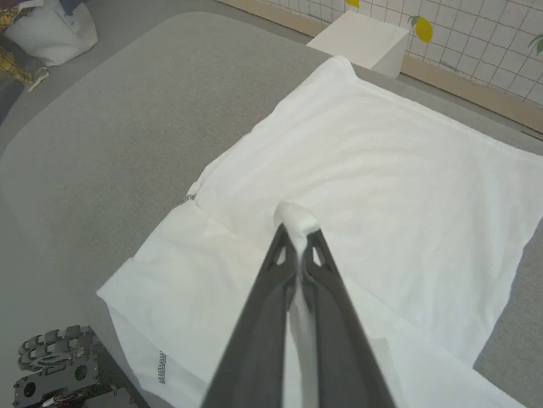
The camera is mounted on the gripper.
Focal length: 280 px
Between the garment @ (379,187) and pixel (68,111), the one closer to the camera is the garment @ (379,187).
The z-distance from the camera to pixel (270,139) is 0.366 meters.
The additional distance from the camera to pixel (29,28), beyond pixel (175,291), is 0.813 meters.
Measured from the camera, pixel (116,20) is 1.449 meters away.
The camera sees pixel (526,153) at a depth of 0.306 meters.
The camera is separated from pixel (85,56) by 1.337 meters.
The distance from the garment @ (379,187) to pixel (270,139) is 0.151 meters.
